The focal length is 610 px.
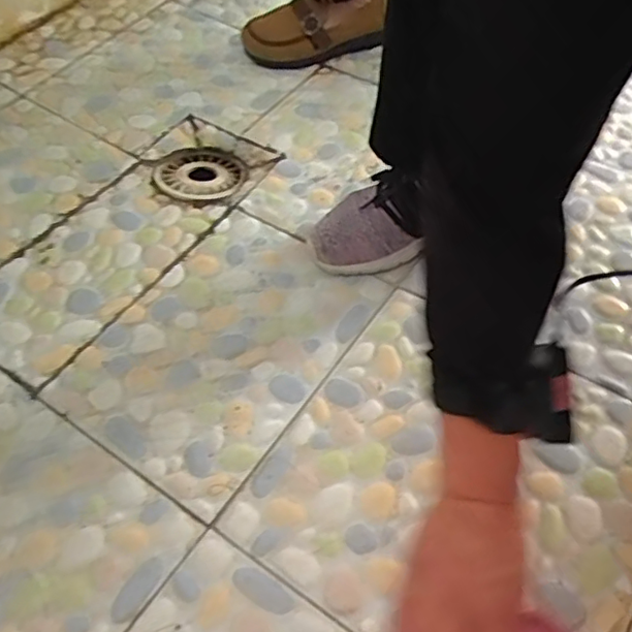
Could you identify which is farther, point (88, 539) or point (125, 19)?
point (125, 19)

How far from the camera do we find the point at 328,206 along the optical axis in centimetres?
71.4

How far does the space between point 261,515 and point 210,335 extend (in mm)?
192

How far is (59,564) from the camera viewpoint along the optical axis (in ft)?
1.576

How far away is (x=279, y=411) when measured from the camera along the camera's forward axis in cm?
55.4

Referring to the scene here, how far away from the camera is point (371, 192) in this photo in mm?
653

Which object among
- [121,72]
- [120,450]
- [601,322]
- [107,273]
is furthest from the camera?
[121,72]

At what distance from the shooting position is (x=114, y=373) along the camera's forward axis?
586 mm

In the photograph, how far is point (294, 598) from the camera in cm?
45.8

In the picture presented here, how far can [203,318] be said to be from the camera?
24.40 inches

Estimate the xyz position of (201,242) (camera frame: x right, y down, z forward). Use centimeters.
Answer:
(-13.0, -8.4, 69.4)

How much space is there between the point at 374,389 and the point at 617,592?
0.246 metres

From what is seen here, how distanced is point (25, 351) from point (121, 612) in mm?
281

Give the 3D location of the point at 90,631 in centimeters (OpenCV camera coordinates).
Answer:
(-16.6, 23.2, 44.7)

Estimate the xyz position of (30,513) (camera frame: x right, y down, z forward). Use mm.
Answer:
(-238, 165, 506)

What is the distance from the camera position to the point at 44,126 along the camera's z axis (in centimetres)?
83.1

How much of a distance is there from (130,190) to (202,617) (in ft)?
1.640

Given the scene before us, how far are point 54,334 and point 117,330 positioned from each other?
0.066 meters

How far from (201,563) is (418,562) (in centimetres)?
17.2

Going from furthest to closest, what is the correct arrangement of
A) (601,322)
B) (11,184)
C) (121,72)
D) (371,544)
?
(121,72)
(11,184)
(601,322)
(371,544)

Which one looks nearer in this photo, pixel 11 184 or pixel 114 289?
pixel 114 289

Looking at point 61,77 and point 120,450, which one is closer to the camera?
point 120,450

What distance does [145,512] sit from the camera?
503mm
